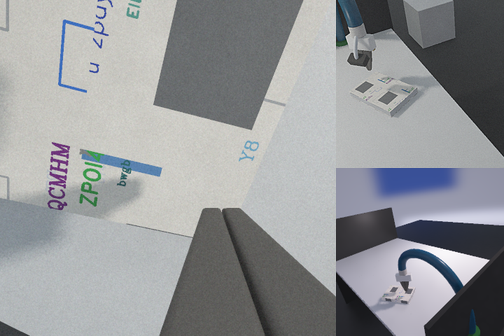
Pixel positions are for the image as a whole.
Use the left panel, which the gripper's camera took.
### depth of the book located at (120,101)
About 11.9 cm.

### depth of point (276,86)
About 11.5 cm.

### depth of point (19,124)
About 12.4 cm.

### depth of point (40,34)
About 10.8 cm.

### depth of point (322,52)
About 13.2 cm.

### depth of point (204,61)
About 11.1 cm.

